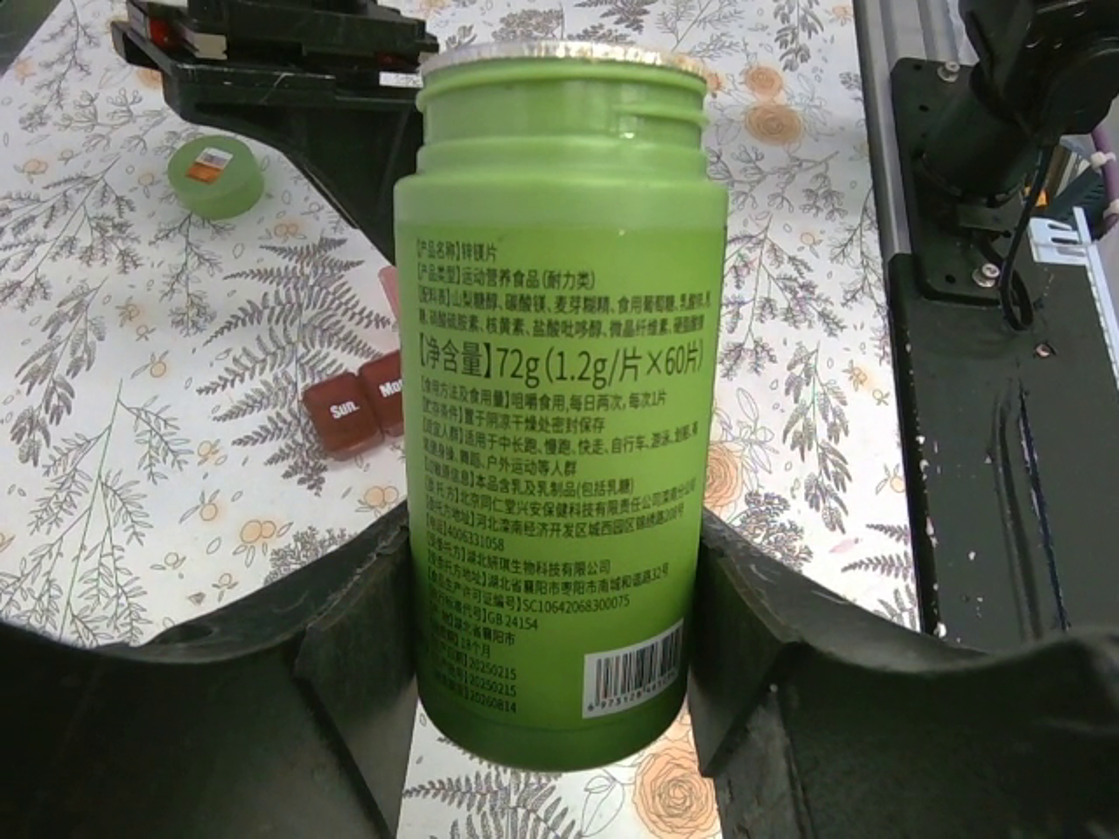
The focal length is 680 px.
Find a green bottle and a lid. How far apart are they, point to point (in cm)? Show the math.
Green bottle: pixel (562, 214), depth ≈ 8.1 cm
Lid: pixel (588, 51), depth ≈ 8.1 cm
Offset across the image ≈ 2.0 cm
Depth offset = 8.1 - 8.1 = 0.0 cm
Total distance = √(offset across the image² + depth offset²) = √(2.0² + 0.0²) = 2.0 cm
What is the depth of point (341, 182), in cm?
26.0
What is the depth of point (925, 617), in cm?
32.8
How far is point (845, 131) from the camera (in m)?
0.46
